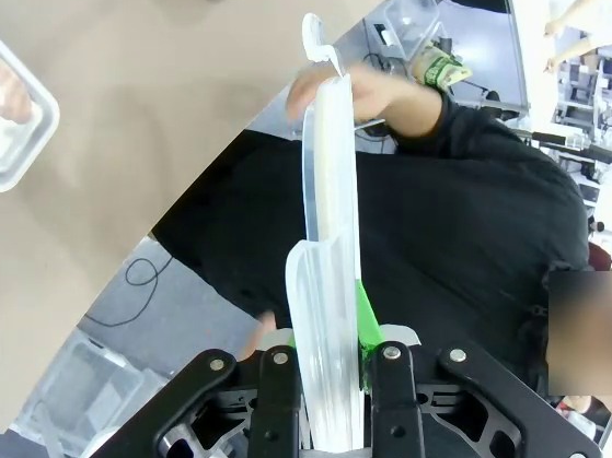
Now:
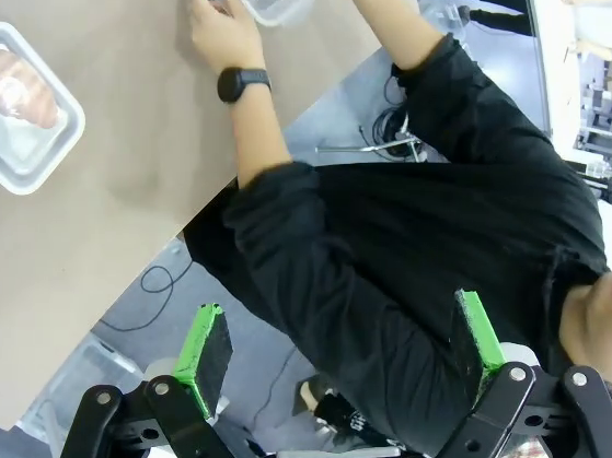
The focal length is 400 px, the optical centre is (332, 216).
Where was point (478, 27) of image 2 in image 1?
[452, 6]
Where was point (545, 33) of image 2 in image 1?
[520, 11]
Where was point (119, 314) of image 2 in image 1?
[105, 309]
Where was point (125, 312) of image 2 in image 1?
[111, 306]
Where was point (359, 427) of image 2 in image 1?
hidden
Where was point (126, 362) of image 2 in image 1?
[116, 357]
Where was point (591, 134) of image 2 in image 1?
[569, 108]
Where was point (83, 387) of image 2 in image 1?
[75, 386]
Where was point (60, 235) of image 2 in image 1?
[41, 231]
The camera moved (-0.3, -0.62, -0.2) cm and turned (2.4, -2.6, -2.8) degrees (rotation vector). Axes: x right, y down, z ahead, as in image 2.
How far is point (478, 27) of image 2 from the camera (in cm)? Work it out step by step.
Same point in image 1: (452, 6)
Lens distortion: too large to triangulate
Estimated depth: about 234.9 cm
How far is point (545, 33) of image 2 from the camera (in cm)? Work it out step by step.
Same point in image 1: (520, 11)
Lens distortion: too large to triangulate
Estimated depth: about 134.5 cm
